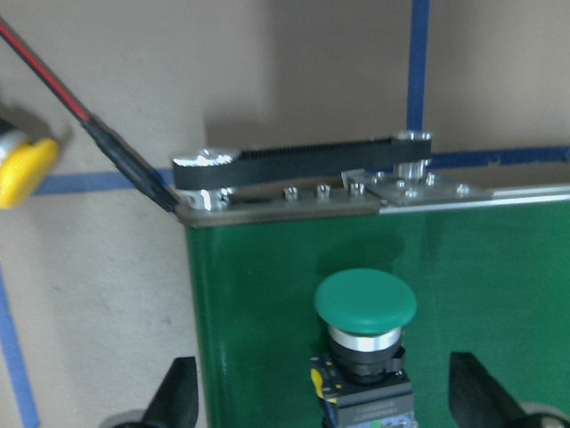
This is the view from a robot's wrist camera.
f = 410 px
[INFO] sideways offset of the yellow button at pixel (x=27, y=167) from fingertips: Left 14.5 cm
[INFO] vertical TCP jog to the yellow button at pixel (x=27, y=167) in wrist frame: Up 7.6 cm
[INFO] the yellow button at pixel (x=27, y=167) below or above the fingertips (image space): Above
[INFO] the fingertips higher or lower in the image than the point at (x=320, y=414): Higher
